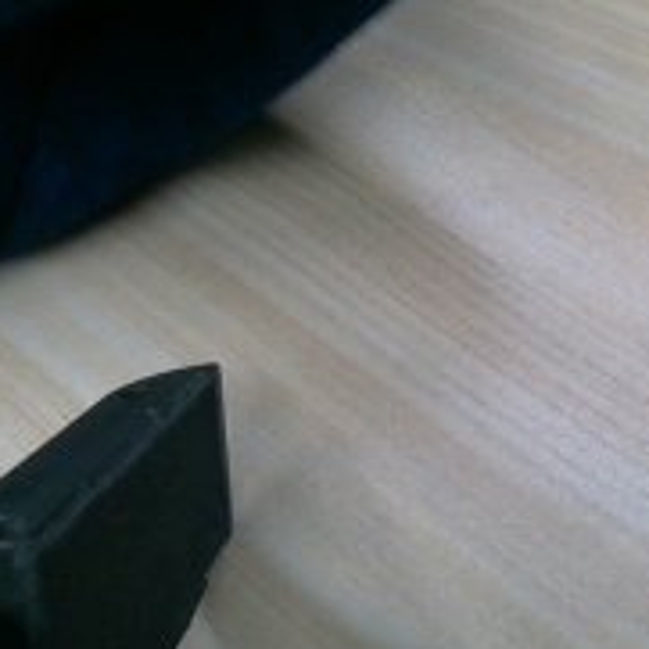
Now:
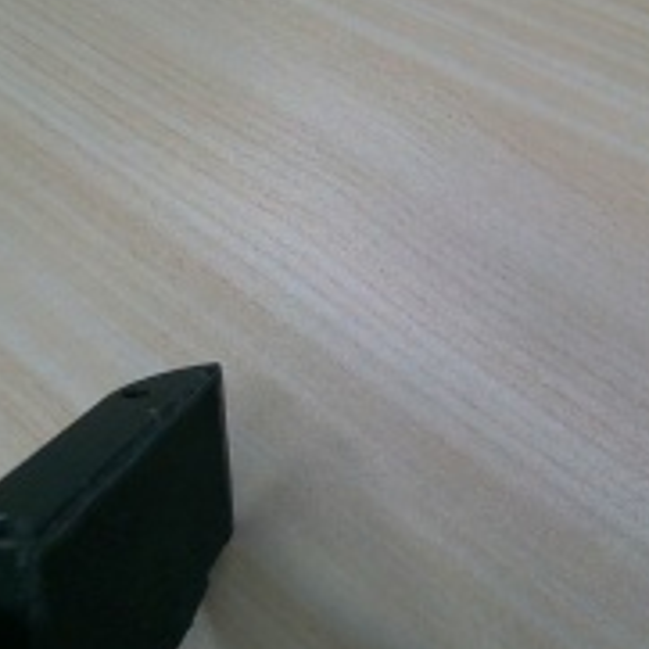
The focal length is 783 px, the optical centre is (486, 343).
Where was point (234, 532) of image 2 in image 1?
[235, 530]
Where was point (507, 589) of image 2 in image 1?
[513, 584]
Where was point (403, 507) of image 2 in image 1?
[409, 501]
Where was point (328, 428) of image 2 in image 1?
[334, 423]
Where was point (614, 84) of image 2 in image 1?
[620, 82]
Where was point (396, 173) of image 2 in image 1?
[402, 170]
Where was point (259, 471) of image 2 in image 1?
[266, 465]
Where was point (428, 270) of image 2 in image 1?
[434, 266]
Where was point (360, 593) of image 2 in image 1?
[366, 587]
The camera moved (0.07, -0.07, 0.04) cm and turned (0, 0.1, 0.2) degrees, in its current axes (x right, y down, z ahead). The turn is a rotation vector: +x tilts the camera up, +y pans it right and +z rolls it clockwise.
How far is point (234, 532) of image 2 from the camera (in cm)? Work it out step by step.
Match in image 1: (235, 530)
Lens distortion: small
Corrected for the turn = (235, 530) rotated by (0, -0.1, -0.2) degrees = (234, 531)
Disparity in y = 531 - 532 = -1 px, too small to triangulate
Estimated depth ≈ 10.3 cm
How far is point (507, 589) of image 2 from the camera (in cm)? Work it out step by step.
Match in image 1: (513, 584)
Lens distortion: small
Corrected for the turn = (513, 584) rotated by (0, -0.1, -0.2) degrees = (512, 584)
Disparity in x = 512 - 507 = 5 px, too small to triangulate
Estimated depth ≈ 9.9 cm
